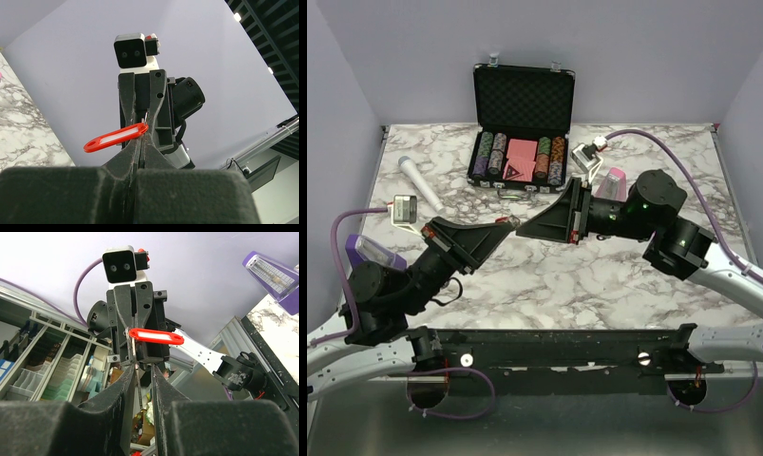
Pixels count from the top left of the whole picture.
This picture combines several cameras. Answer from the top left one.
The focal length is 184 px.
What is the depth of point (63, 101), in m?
0.856
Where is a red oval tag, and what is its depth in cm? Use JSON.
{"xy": [114, 138], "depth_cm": 12.4}
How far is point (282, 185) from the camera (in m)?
2.844
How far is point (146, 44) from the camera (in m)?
0.248
